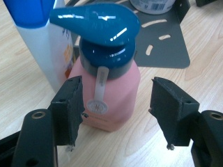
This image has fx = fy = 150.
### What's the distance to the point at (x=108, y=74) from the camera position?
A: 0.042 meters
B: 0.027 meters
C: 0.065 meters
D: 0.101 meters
D: 0.101 meters

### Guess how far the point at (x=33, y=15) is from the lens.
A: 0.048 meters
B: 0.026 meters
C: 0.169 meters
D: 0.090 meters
D: 0.090 meters

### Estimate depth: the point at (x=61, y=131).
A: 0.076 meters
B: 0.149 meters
A: 0.076 meters

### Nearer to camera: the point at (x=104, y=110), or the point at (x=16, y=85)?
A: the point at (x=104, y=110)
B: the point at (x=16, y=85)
A: the point at (x=104, y=110)

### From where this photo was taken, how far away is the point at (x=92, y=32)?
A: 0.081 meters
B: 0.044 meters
A: 0.081 meters

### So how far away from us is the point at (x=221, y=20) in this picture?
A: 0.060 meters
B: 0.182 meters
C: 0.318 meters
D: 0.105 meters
C: 0.318 meters

